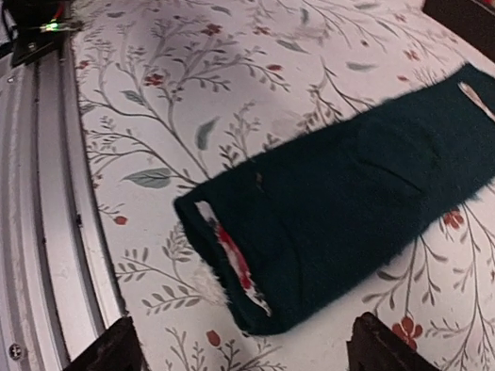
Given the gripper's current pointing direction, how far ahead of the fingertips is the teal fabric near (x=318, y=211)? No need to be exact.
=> 7 centimetres ahead.
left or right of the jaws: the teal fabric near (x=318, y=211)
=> Right!
